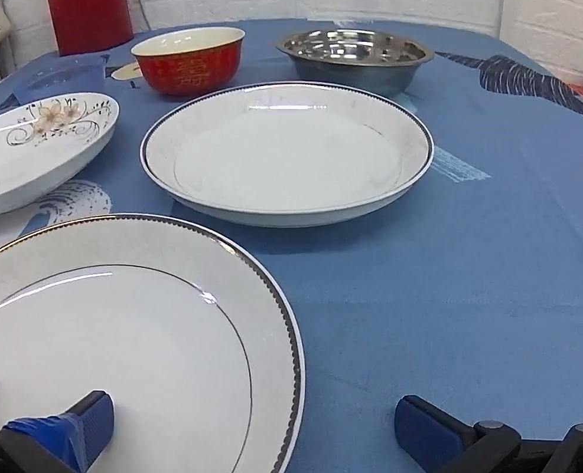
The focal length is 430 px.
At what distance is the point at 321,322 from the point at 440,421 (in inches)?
3.42

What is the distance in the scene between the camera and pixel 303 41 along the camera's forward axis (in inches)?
16.48

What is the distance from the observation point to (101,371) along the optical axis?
156mm

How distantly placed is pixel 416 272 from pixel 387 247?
23mm

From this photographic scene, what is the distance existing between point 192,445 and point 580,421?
154mm

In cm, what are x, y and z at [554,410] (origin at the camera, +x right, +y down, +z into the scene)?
(10.9, 6.7, 14.7)

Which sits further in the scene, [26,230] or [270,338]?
[26,230]

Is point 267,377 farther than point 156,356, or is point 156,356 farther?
point 156,356

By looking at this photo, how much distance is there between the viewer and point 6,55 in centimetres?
73.4

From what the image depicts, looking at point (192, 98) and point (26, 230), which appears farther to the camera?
point (192, 98)

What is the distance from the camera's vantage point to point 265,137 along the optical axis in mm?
307

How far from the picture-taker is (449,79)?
0.457 meters

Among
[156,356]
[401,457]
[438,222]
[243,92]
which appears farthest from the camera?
[243,92]

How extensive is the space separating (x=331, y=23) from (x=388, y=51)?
34.6 cm

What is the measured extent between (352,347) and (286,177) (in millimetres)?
127

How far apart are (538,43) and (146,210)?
859 mm

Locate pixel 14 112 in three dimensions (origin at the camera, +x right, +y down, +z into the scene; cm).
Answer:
(-25.9, -12.7, 35.0)

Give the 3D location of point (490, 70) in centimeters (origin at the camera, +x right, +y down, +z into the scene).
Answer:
(26.0, -22.2, 50.8)

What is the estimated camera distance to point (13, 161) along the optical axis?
1.052 feet

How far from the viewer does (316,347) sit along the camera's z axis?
0.176 metres

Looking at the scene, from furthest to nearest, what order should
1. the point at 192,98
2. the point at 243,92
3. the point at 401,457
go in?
the point at 192,98
the point at 243,92
the point at 401,457

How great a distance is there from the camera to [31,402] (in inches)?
5.68

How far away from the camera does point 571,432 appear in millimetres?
76
